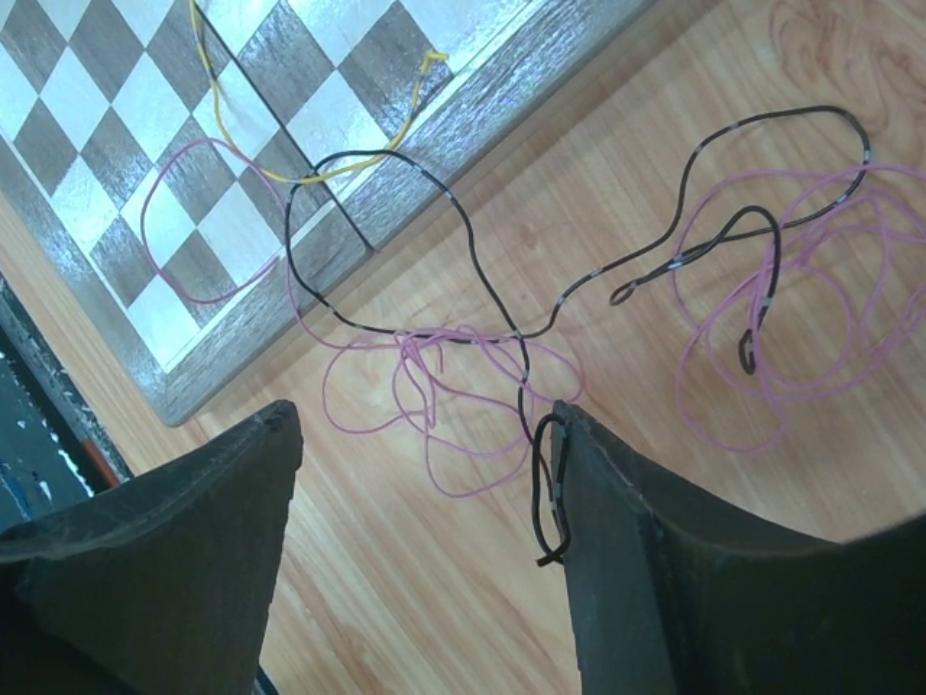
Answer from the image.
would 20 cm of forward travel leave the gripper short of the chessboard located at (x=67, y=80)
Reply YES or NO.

NO.

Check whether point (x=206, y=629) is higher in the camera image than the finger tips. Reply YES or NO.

NO.

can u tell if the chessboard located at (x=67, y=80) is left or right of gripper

left

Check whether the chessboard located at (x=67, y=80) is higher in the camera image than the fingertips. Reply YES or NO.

YES.

